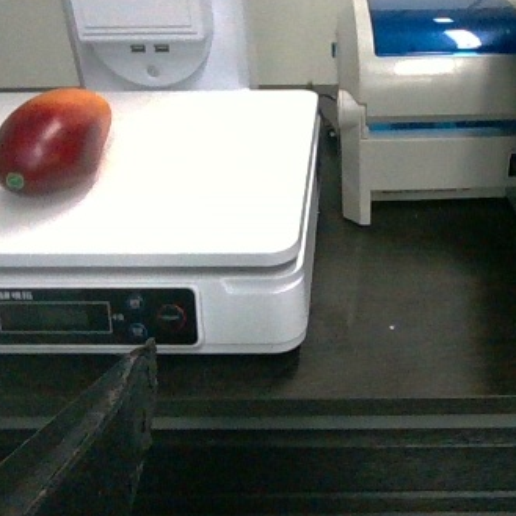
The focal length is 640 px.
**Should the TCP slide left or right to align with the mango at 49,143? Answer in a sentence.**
With the gripper as reference, the mango at 49,143 sits to the left.

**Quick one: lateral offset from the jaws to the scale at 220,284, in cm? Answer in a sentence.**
Measured left/right from the fingertips, the scale at 220,284 sits 8.5 centimetres to the left.

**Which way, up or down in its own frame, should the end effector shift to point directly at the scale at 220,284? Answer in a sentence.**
In the end effector's frame, the vertical direction toward the scale at 220,284 is down.

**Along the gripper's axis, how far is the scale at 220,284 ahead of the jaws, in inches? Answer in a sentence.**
In the gripper's forward direction, the gap from the tips to the scale at 220,284 measures 8.6 inches.

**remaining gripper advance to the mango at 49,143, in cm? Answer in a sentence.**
The axial distance from the jaws to the mango at 49,143 is 27.8 centimetres.

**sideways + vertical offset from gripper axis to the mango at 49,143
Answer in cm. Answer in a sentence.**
In the gripper's frame, pointing the fingers straight at the mango at 49,143 calls for a shift of 19.5 centimetres to the left and 8.2 centimetres down.

